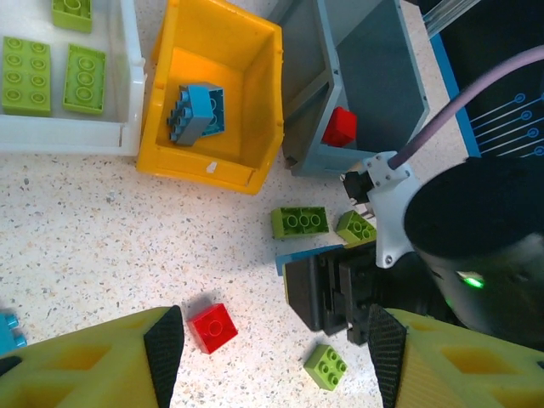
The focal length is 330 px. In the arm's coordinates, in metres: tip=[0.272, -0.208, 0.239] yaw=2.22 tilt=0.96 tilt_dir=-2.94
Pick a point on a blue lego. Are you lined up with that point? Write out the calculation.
Blue lego: at (18, 340)
Where the gripper would land if it went straight down: (133, 324)
Gap right in the picture ~ -0.077 m
Gap up in the picture ~ -0.012 m
Picture right, in the arm's axes = (cos(yaw), sin(yaw)) = (cos(2.22), sin(2.22)) = (-0.605, 0.797)
Picture up, in the arm's axes = (-sin(yaw), cos(yaw)) = (-0.797, -0.605)
Move = gap right * picture right + gap up * picture up = -0.077 * (-0.605, 0.797) + (-0.012) * (-0.797, -0.605) = (0.056, -0.054) m
New position = tip + move = (0.272, -0.208) + (0.056, -0.054) = (0.328, -0.262) m
Distance to move = sqrt(0.056**2 + (-0.054)**2) = 0.078 m
Lined up (within 0.02 m)? 0.078 >= 0.02, so no
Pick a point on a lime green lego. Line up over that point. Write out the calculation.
Lime green lego: at (86, 70)
Where the gripper would land if it went straight down: (133, 324)
Gap right in the picture ~ -0.077 m
Gap up in the picture ~ 0.216 m
Picture right, in the arm's axes = (cos(yaw), sin(yaw)) = (cos(2.22), sin(2.22)) = (-0.605, 0.797)
Picture up, in the arm's axes = (-sin(yaw), cos(yaw)) = (-0.797, -0.605)
Move = gap right * picture right + gap up * picture up = -0.077 * (-0.605, 0.797) + 0.216 * (-0.797, -0.605) = (-0.126, -0.192) m
New position = tip + move = (0.272, -0.208) + (-0.126, -0.192) = (0.146, -0.400) m
Distance to move = sqrt((-0.126)**2 + (-0.192)**2) = 0.230 m
Lined up before moving (within 0.02 m)? 0.230 >= 0.02, so no
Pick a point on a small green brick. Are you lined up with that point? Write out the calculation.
Small green brick: at (325, 367)
Where the gripper would land if it went straight down: (133, 324)
Gap right in the picture ~ 0.187 m
Gap up in the picture ~ -0.039 m
Picture right, in the arm's axes = (cos(yaw), sin(yaw)) = (cos(2.22), sin(2.22)) = (-0.605, 0.797)
Picture up, in the arm's axes = (-sin(yaw), cos(yaw)) = (-0.797, -0.605)
Move = gap right * picture right + gap up * picture up = 0.187 * (-0.605, 0.797) + (-0.039) * (-0.797, -0.605) = (-0.082, 0.173) m
New position = tip + move = (0.272, -0.208) + (-0.082, 0.173) = (0.190, -0.035) m
Distance to move = sqrt((-0.082)**2 + 0.173**2) = 0.191 m
Lined up (within 0.02 m)? 0.191 >= 0.02, so no
